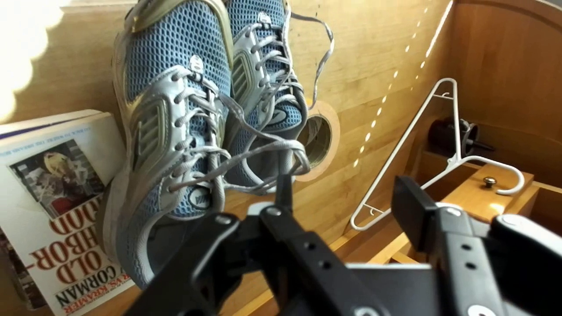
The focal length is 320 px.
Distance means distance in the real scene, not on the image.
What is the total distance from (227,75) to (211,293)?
0.222 m

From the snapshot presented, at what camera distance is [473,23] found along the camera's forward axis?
2.294 feet

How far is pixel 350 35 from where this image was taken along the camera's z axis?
51.9cm

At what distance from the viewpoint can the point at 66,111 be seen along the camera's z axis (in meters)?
0.298

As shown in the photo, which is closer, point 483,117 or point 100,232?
point 100,232

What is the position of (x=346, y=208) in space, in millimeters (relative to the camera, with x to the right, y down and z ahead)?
(127, 99, 650)

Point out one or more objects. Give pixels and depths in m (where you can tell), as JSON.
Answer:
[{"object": "dark cup", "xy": [447, 136], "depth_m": 0.714}, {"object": "white hanger", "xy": [455, 161]}]

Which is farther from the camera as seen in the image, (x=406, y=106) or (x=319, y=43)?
(x=406, y=106)

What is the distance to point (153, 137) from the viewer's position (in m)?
0.232

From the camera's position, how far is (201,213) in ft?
0.833

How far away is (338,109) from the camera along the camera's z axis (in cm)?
55.1

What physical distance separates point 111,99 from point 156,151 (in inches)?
5.11

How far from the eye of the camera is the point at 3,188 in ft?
0.811

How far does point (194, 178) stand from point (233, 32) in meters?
0.167

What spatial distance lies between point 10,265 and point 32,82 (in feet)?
0.546

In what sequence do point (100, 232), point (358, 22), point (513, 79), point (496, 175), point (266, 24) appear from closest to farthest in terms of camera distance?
1. point (100, 232)
2. point (266, 24)
3. point (358, 22)
4. point (496, 175)
5. point (513, 79)

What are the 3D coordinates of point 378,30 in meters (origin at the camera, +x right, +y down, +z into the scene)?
(0.165, -0.224, 0.560)

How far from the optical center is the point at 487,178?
585mm
